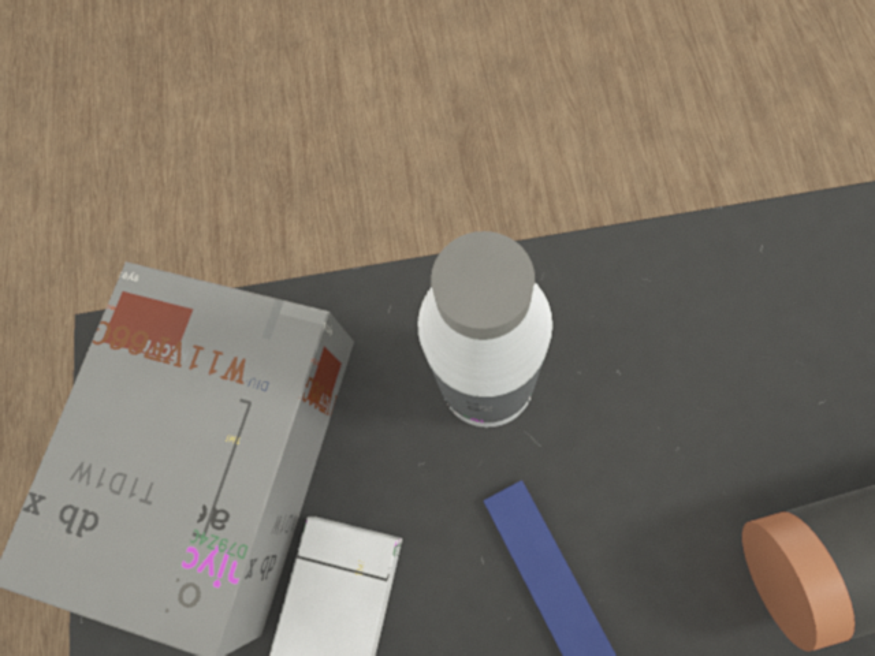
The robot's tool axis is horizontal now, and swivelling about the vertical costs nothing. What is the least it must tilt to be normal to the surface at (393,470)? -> 90 deg.
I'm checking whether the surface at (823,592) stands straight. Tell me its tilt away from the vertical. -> 86 deg.
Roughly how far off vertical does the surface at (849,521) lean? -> 46 deg.
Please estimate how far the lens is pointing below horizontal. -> 74 deg.
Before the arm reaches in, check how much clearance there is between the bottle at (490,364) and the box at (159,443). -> 0.050 meters.
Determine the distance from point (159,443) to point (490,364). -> 0.160 meters.
